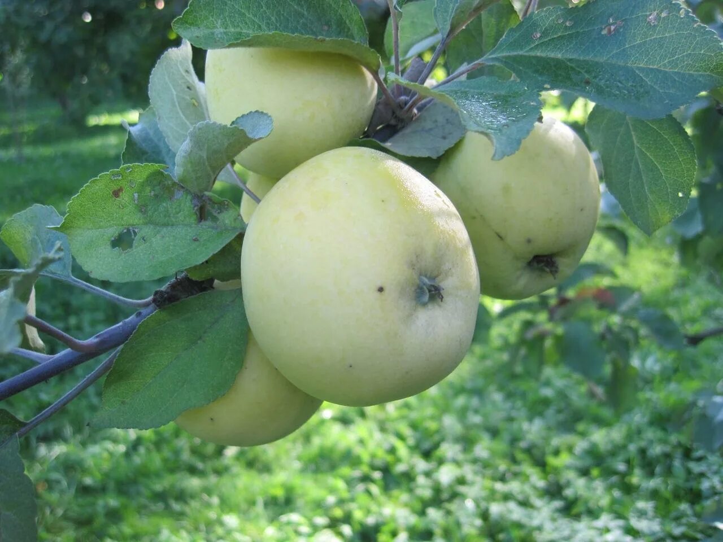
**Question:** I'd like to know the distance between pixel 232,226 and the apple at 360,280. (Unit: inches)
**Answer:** Approximately 2.2 in.

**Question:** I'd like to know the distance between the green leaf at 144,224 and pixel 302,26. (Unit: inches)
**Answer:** Approximately 3.1 in.

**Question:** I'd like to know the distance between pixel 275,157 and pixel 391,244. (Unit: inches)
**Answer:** Approximately 2.3 in.

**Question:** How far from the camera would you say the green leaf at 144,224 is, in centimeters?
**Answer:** Approximately 34.0 cm.

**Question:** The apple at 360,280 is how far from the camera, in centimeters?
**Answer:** Approximately 31.2 cm.

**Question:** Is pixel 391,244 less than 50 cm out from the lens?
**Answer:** Yes.

